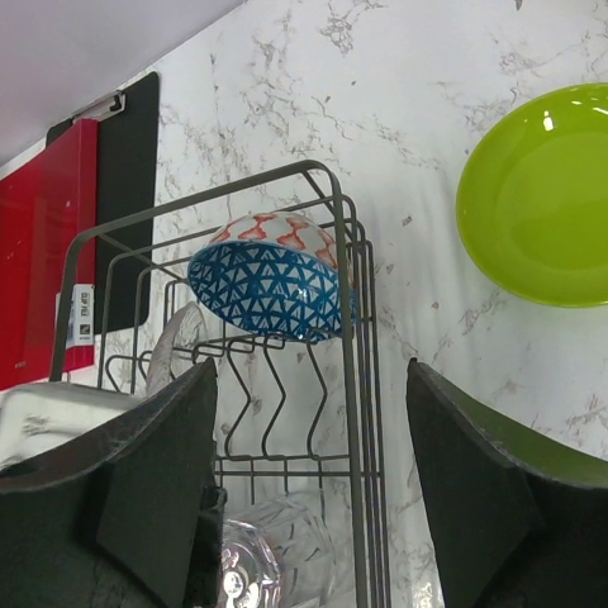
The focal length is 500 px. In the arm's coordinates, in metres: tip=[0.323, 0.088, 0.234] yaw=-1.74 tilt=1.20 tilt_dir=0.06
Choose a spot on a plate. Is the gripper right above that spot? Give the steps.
Plate: at (590, 193)
Going straight down, the gripper lands at: (475, 413)
Offset right in the picture ≈ 0.089 m
Offset up in the picture ≈ 0.136 m
Picture right, in the arm's axes = (cos(yaw), sin(yaw)) = (cos(-1.74), sin(-1.74)) = (-0.168, -0.986)
Picture up, in the arm's axes = (-sin(yaw), cos(yaw)) = (0.986, -0.168)
Move = offset right × picture right + offset up × picture up = 0.089 × (-0.168, -0.986) + 0.136 × (0.986, -0.168) = (0.119, -0.111) m
Goal = tip + move = (0.323, 0.088) + (0.119, -0.111) = (0.442, -0.023) m
Length of the move = √(0.119² + (-0.111)²) = 0.163 m
Lined up (within 0.02 m)? 0.163 ≥ 0.02, so no
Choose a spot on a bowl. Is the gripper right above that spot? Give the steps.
Bowl: at (266, 271)
Going straight down, the gripper lands at: (475, 413)
Offset right in the picture ≈ -0.135 m
Offset up in the picture ≈ 0.108 m
Picture right, in the arm's axes = (cos(yaw), sin(yaw)) = (cos(-1.74), sin(-1.74)) = (-0.168, -0.986)
Picture up, in the arm's axes = (-sin(yaw), cos(yaw)) = (0.986, -0.168)
Move = offset right × picture right + offset up × picture up = -0.135 × (-0.168, -0.986) + 0.108 × (0.986, -0.168) = (0.129, 0.115) m
Goal = tip + move = (0.323, 0.088) + (0.129, 0.115) = (0.452, 0.203) m
Length of the move = √(0.129² + 0.115²) = 0.173 m
Lined up (within 0.02 m)? 0.173 ≥ 0.02, so no
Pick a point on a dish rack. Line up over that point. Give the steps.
Dish rack: at (261, 465)
Going straight down, the gripper lands at: (475, 413)
Offset right in the picture ≈ -0.174 m
Offset up in the picture ≈ -0.036 m
Picture right, in the arm's axes = (cos(yaw), sin(yaw)) = (cos(-1.74), sin(-1.74)) = (-0.168, -0.986)
Picture up, in the arm's axes = (-sin(yaw), cos(yaw)) = (0.986, -0.168)
Move = offset right × picture right + offset up × picture up = -0.174 × (-0.168, -0.986) + (-0.036) × (0.986, -0.168) = (-0.006, 0.178) m
Goal = tip + move = (0.323, 0.088) + (-0.006, 0.178) = (0.317, 0.266) m
Length of the move = √((-0.006)² + 0.178²) = 0.178 m
Already lined up (within 0.02 m)? 0.178 ≥ 0.02, so no
